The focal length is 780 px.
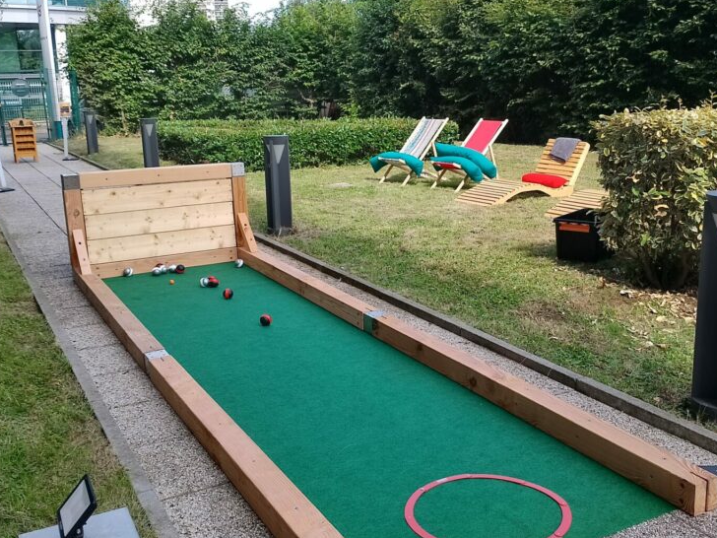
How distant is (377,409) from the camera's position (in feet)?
13.7

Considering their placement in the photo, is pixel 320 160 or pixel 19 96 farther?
pixel 19 96

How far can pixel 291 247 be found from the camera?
8314mm

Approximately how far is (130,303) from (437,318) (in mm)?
2479

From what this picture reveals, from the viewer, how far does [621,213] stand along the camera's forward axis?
20.3 feet

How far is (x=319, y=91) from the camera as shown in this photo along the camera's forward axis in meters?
27.1

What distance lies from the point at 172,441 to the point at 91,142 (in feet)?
54.7

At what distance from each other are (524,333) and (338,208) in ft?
18.7

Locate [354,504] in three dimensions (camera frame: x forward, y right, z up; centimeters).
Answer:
(324, -2, -98)

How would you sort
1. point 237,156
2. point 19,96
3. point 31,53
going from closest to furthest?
point 237,156 → point 19,96 → point 31,53

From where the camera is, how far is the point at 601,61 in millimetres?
16926

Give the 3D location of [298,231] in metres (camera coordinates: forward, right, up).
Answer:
(9.17, -0.69, 0.44)

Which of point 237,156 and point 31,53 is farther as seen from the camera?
point 31,53

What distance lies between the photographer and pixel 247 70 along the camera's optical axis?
86.4 feet

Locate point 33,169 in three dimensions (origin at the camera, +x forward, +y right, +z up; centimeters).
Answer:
(1650, -669, 204)

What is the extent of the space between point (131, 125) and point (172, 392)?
22.3m

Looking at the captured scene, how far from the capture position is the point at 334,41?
26.2 metres

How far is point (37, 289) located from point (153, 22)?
70.8 ft

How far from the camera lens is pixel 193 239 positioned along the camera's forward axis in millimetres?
7490

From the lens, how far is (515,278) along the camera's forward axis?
6650 millimetres

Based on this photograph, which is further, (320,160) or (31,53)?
(31,53)

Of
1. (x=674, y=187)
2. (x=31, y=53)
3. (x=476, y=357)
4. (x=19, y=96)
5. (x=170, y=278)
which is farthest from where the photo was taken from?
(x=31, y=53)

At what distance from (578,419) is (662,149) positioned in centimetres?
295
